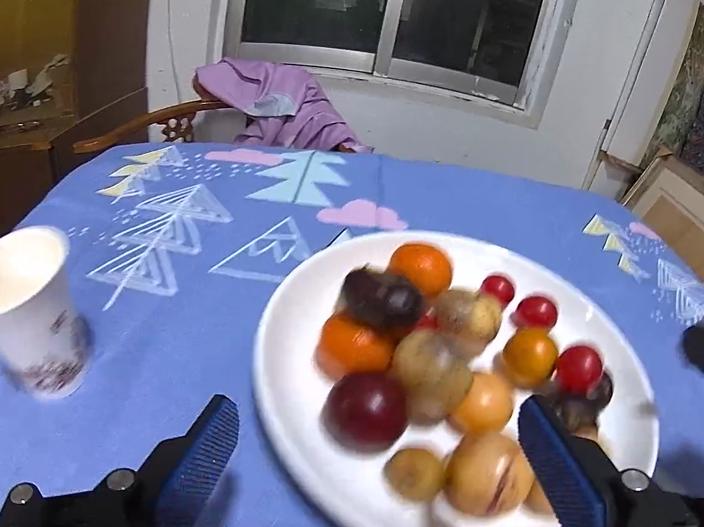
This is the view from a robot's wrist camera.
Would shifting the red fruit at (x=578, y=370) a little to the left in the picture bring it closer to the dark maroon fruit at (x=367, y=404) there?
yes
Which way, right or left in the image, would the dark maroon fruit at (x=367, y=404) be shoved if the red fruit at (x=578, y=370) were pushed straight into it?
left
